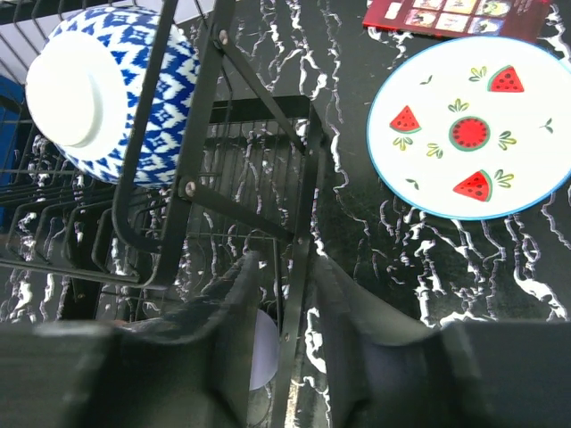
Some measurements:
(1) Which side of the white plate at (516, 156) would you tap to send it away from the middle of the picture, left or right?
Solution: left
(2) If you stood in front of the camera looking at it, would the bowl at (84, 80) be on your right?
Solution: yes
